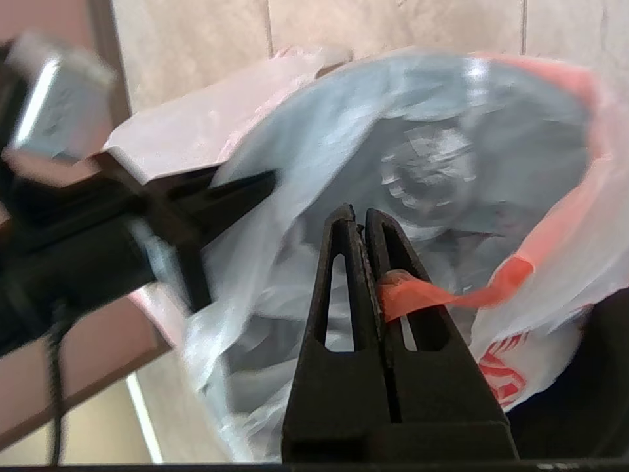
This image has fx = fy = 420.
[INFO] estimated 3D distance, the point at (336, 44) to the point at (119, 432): 0.925 m.
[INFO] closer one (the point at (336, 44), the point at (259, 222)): The point at (259, 222).
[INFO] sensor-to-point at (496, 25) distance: 0.431 m.
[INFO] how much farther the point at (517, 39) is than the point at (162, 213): 0.192 m.
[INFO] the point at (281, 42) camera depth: 0.557 m.
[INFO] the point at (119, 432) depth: 0.952 m.
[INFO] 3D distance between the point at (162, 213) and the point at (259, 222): 0.057 m.
